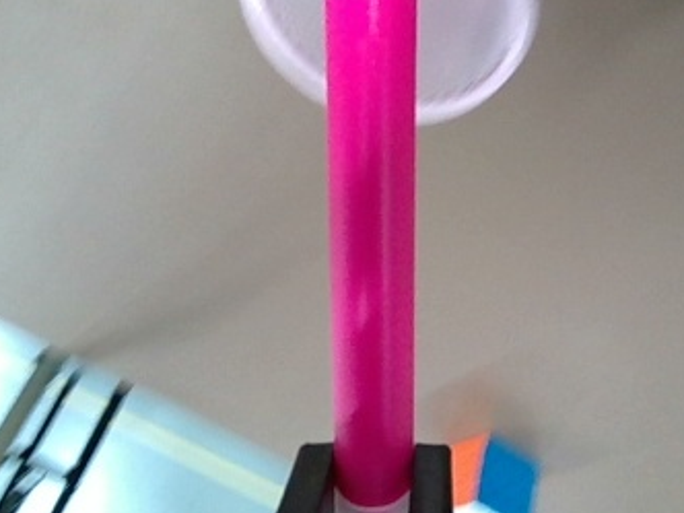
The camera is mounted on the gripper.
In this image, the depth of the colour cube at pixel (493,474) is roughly 61.8 centimetres.
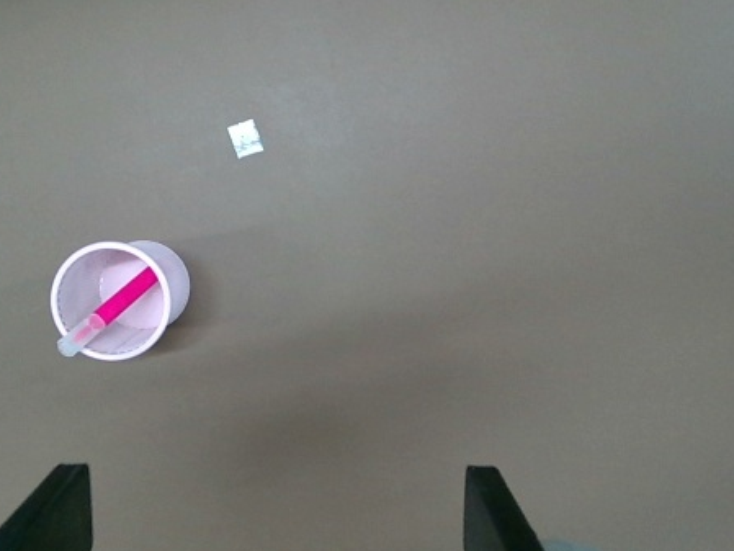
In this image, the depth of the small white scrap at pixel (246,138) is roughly 54.7 centimetres.
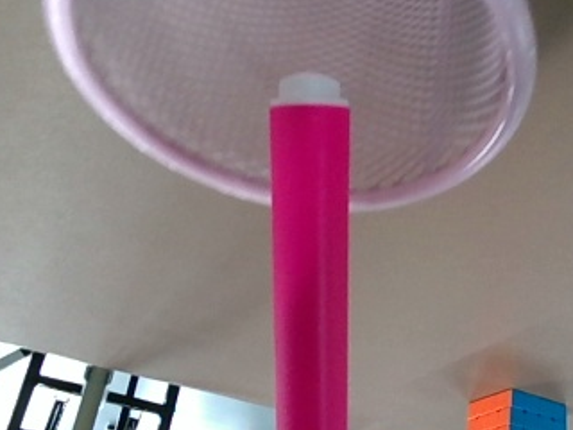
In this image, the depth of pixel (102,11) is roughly 13.6 centimetres.
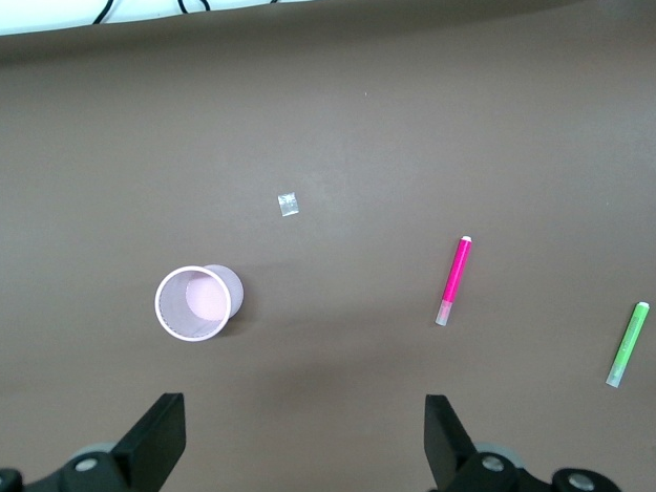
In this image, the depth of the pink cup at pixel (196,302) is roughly 55.9 centimetres.
